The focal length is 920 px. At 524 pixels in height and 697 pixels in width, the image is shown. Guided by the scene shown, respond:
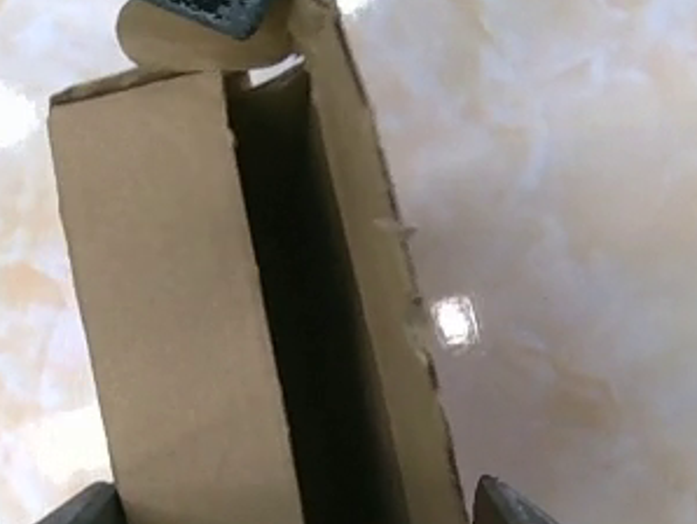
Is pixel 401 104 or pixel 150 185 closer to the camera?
pixel 150 185

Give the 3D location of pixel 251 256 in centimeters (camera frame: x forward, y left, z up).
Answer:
(12.9, 1.4, 0.1)

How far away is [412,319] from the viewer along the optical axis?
11.7 centimetres

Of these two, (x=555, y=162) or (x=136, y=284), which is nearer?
(x=136, y=284)

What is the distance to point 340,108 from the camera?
0.402 feet

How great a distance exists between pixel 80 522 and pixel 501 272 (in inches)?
6.52

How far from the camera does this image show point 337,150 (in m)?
0.123

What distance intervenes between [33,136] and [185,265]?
17.6cm

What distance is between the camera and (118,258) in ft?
0.430

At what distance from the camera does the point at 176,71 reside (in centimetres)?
13.2

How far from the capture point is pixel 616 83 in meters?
0.265

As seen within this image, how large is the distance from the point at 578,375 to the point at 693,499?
4.6 centimetres

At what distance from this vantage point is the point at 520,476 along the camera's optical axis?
0.829 feet

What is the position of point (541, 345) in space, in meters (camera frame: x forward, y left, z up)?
(0.257, -0.054, -0.024)

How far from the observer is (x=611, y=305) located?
256 millimetres

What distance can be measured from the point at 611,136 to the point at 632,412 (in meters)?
0.077

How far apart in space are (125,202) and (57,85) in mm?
171

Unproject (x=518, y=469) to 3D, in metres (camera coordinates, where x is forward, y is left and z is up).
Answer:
(0.253, -0.048, -0.058)

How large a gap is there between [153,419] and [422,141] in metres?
0.159

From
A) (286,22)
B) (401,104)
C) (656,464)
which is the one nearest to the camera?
(286,22)

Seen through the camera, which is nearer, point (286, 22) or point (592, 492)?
point (286, 22)

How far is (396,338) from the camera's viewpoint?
11.7 cm

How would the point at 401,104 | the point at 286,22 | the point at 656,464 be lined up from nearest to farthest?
1. the point at 286,22
2. the point at 656,464
3. the point at 401,104
